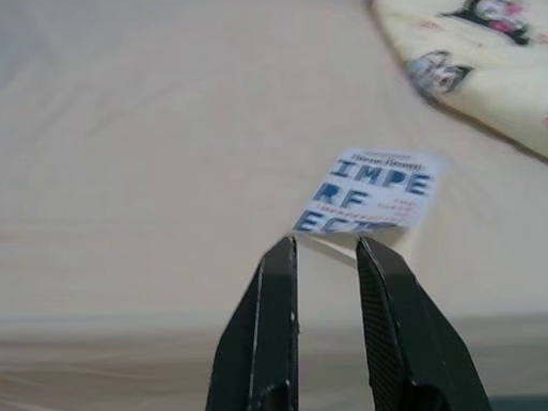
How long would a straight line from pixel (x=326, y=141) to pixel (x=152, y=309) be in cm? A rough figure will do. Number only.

36

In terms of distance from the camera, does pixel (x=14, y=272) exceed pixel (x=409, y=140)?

No.

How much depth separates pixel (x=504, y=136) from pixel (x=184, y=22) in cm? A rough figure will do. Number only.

15

